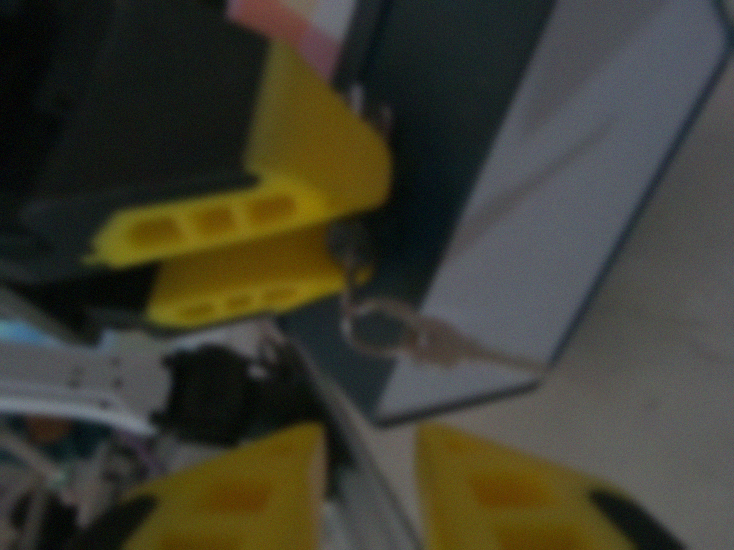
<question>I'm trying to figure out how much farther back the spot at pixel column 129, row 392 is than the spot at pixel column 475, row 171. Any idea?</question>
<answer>Roughly 242 mm</answer>
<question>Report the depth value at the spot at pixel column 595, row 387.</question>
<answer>Roughly 238 mm</answer>
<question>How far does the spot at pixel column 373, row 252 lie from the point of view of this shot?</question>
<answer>Roughly 126 mm</answer>
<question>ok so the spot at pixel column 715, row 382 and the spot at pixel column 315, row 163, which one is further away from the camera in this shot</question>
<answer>The spot at pixel column 715, row 382</answer>
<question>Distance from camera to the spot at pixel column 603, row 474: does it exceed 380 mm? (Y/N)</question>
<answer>N</answer>
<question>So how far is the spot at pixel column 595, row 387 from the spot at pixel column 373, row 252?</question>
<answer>Roughly 177 mm</answer>
